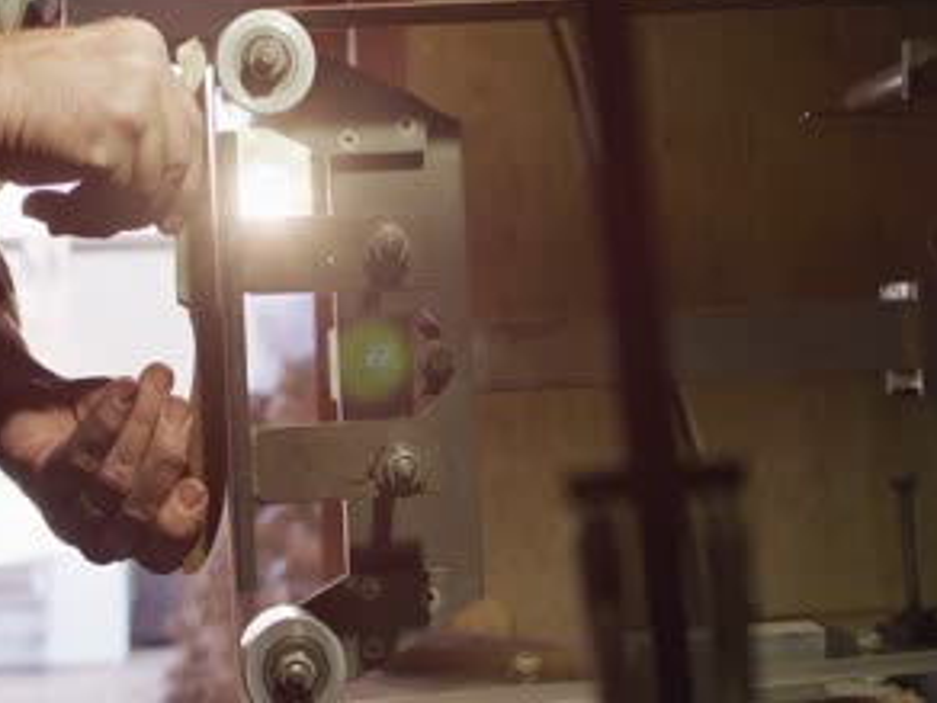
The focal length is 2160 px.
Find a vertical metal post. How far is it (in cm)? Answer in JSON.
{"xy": [909, 540], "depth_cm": 141.6}
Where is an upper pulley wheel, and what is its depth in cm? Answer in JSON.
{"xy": [267, 62], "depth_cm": 98.9}
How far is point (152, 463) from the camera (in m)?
0.969
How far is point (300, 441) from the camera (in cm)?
101.7
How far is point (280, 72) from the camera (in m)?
0.991
